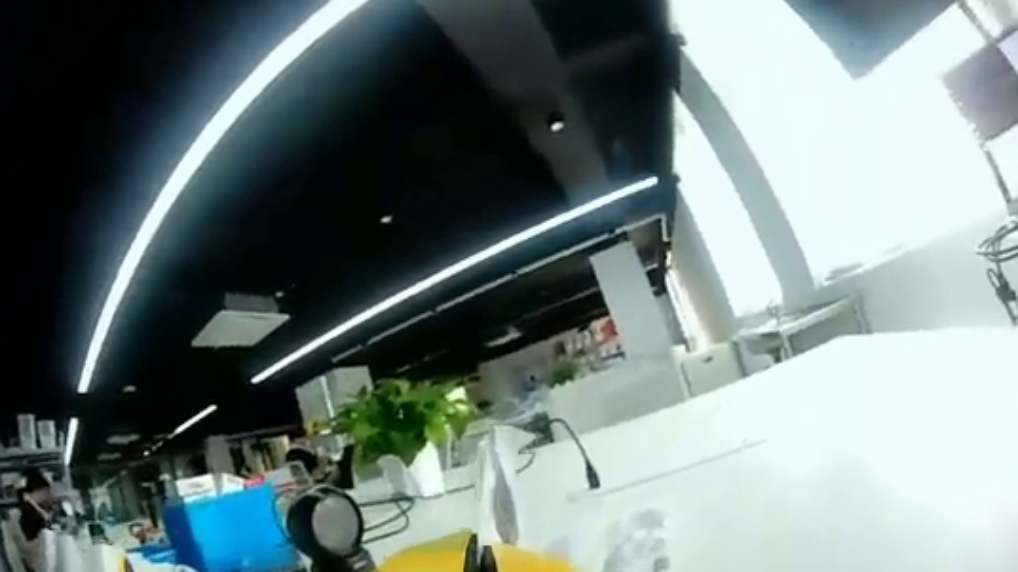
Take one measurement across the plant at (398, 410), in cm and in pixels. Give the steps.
Real span ≈ 19.3 cm
Endpoints: (383, 380), (419, 449)
Span in pixels = √((419 - 383)² + (449 - 380)²) = 78 px
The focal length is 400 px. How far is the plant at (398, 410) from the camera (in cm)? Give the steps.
Depth = focal length · real span / span in pixels = 400 · 19.3 / 78 = 99.0 cm
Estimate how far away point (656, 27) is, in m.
1.88
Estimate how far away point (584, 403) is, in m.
1.24
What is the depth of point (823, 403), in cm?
43.2
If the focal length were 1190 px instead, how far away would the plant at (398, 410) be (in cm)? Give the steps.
Depth = focal length · real span / span in pixels = 1190 · 19.3 / 78 = 294.4 cm
